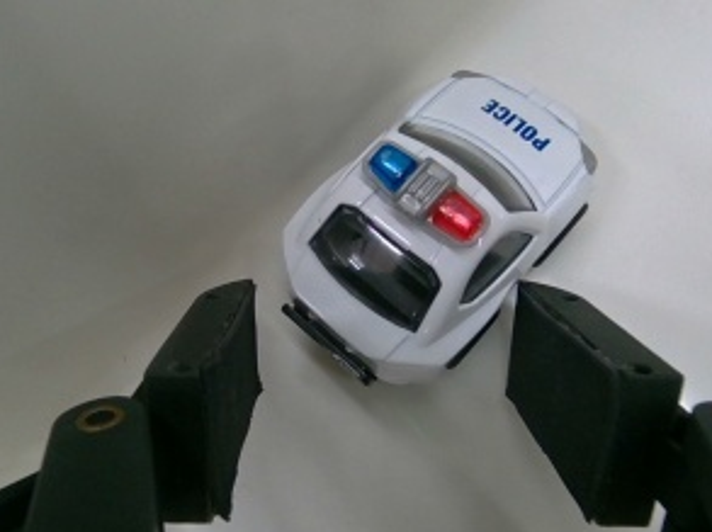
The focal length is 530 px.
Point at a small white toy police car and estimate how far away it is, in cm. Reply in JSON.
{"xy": [416, 236], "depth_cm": 8.3}
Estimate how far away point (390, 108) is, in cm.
11.9
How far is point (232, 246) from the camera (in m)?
0.117
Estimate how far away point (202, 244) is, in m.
0.109
